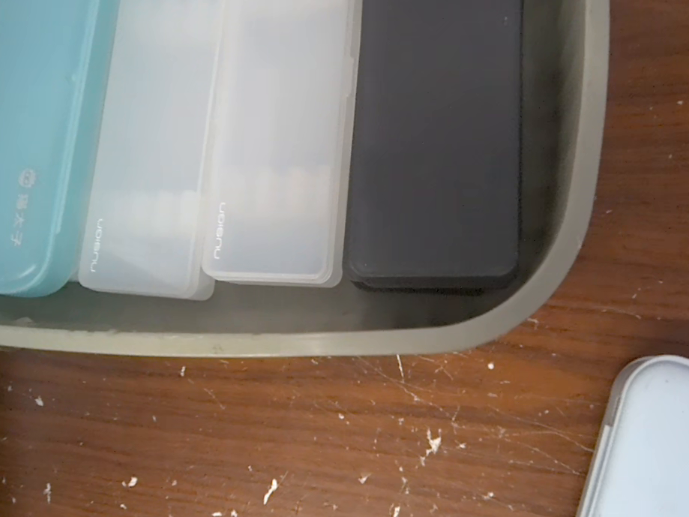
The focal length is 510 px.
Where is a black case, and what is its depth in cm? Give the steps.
Location: (432, 217)
Edges: (359, 69), (521, 71)
Size in the image = √((521 - 359)² + (71 - 69)²) = 162 px
Actual size ≈ 7.0 cm
Depth = focal length × actual size / size in the image = 510 × 7.0 / 162 = 22.0 cm
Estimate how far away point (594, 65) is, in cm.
18.0
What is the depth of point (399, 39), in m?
0.225
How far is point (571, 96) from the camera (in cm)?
19.3
